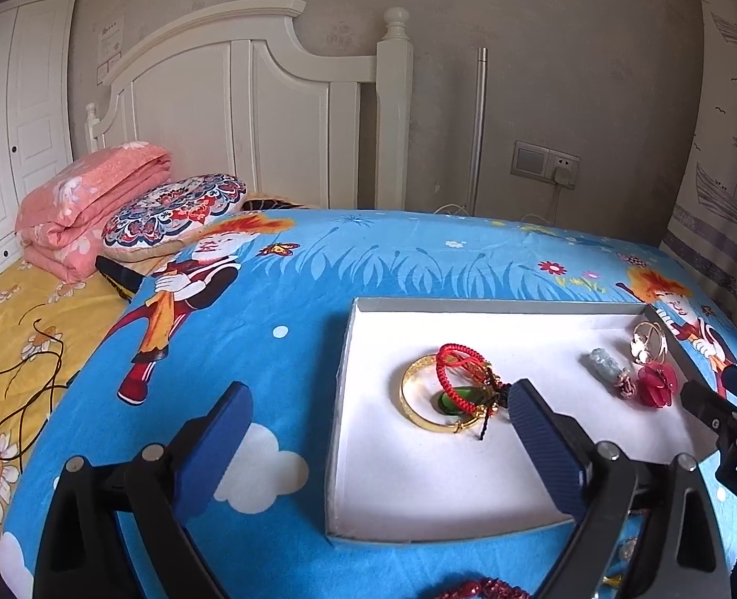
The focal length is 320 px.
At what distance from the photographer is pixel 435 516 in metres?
0.140

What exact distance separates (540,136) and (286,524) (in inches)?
33.64

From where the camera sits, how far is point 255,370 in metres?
0.225

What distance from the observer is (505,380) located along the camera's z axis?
0.692ft

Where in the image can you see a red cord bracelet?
(458, 365)

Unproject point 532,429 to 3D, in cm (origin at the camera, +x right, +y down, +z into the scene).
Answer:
(5.2, 4.2, 8.8)

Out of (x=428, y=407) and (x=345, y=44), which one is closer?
(x=428, y=407)

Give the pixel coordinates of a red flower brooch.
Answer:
(657,384)

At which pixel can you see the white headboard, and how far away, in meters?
[256,103], 0.754 meters

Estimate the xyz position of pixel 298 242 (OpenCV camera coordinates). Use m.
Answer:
(-0.086, -0.070, 0.384)

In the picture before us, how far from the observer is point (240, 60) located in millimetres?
685

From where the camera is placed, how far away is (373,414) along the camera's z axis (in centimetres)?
19.2

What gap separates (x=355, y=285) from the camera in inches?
12.54

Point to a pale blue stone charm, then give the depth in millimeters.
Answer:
[605, 363], 203 millimeters

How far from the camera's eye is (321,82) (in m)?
0.679

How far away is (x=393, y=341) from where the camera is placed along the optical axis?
0.237m

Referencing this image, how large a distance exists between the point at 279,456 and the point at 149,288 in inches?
10.15

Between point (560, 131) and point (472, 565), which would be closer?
point (472, 565)

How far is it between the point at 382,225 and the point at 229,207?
15.16 inches

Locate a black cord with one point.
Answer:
(35,401)

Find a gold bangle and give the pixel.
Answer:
[417, 410]

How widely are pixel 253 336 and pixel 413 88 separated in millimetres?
720

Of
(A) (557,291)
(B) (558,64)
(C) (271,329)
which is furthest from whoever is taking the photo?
(B) (558,64)
